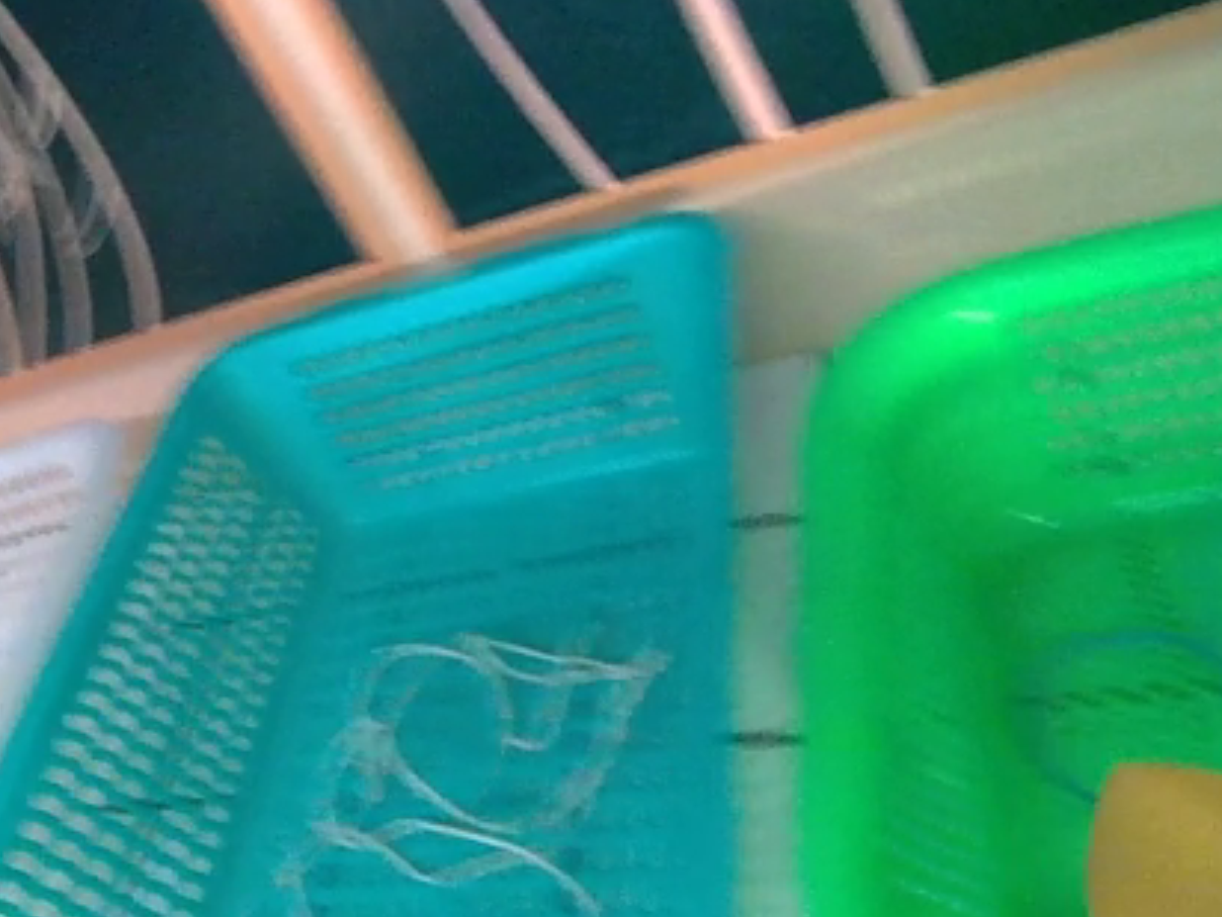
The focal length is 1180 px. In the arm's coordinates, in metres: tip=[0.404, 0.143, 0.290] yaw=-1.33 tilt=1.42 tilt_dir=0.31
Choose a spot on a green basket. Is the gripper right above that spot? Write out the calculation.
Green basket: at (953, 663)
Where the gripper would land: below the image
Offset right in the image ≈ 0.048 m
Offset up in the image ≈ 0.186 m
Image right, in the arm's axes = (cos(yaw), sin(yaw)) = (cos(-1.33), sin(-1.33)) = (0.238, -0.971)
Image up, in the arm's axes = (-sin(yaw), cos(yaw)) = (0.971, 0.238)
Move = offset right × image right + offset up × image up = 0.048 × (0.238, -0.971) + 0.186 × (0.971, 0.238) = (0.192, -0.002) m
Target = tip + move = (0.404, 0.143) + (0.192, -0.002) = (0.596, 0.141) m
Length of the move = √(0.192² + (-0.002)²) = 0.192 m
Lined up (within 0.02 m)? 0.192 ≥ 0.02, so no
